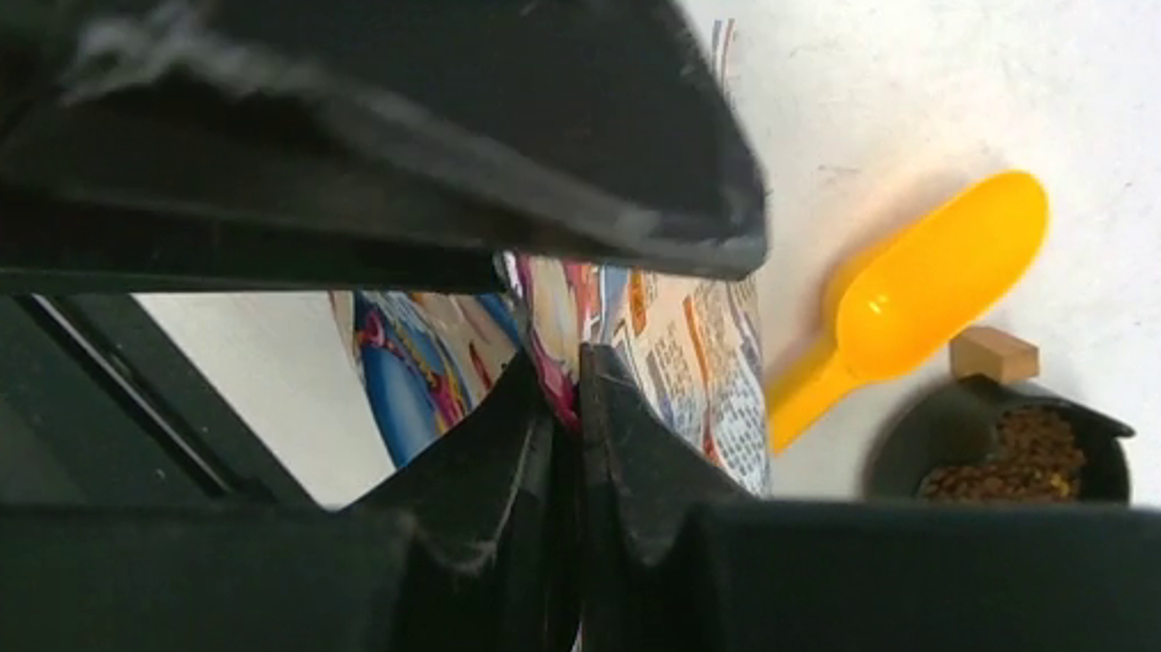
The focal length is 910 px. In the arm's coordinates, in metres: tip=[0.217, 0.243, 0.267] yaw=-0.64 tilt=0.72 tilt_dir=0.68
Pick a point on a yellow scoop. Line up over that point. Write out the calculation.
Yellow scoop: at (923, 282)
Going straight down, the gripper lands at: (447, 183)
Gap right in the picture ~ 0.216 m
Gap up in the picture ~ -0.046 m
Picture right, in the arm's axes = (cos(yaw), sin(yaw)) = (cos(-0.64), sin(-0.64)) = (0.802, -0.597)
Picture up, in the arm's axes = (-sin(yaw), cos(yaw)) = (0.597, 0.802)
Move = gap right * picture right + gap up * picture up = 0.216 * (0.802, -0.597) + (-0.046) * (0.597, 0.802) = (0.146, -0.166) m
New position = tip + move = (0.217, 0.243) + (0.146, -0.166) = (0.363, 0.077) m
Distance to move = sqrt(0.146**2 + (-0.166)**2) = 0.221 m
Lined up already (within 0.02 m)? 0.221 >= 0.02, so no
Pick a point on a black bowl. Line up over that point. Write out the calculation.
Black bowl: at (949, 428)
Going straight down, the gripper lands at: (447, 183)
Gap right in the picture ~ 0.237 m
Gap up in the picture ~ -0.120 m
Picture right, in the arm's axes = (cos(yaw), sin(yaw)) = (cos(-0.64), sin(-0.64)) = (0.802, -0.597)
Picture up, in the arm's axes = (-sin(yaw), cos(yaw)) = (0.597, 0.802)
Move = gap right * picture right + gap up * picture up = 0.237 * (0.802, -0.597) + (-0.120) * (0.597, 0.802) = (0.118, -0.238) m
New position = tip + move = (0.217, 0.243) + (0.118, -0.238) = (0.335, 0.005) m
Distance to move = sqrt(0.118**2 + (-0.238)**2) = 0.266 m
Lined up already (within 0.02 m)? 0.266 >= 0.02, so no
